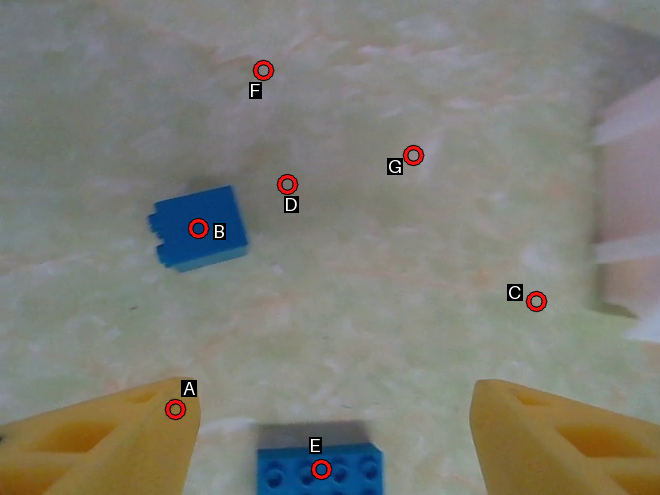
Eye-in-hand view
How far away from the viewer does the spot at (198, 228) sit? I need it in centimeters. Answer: approximately 19.6 cm
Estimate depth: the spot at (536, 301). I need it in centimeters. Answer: approximately 26.7 cm
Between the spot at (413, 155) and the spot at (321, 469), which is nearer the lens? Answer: the spot at (321, 469)
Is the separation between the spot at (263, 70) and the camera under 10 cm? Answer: no
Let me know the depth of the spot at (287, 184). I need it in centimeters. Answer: approximately 24.3 cm
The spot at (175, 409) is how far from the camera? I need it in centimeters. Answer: approximately 8.2 cm
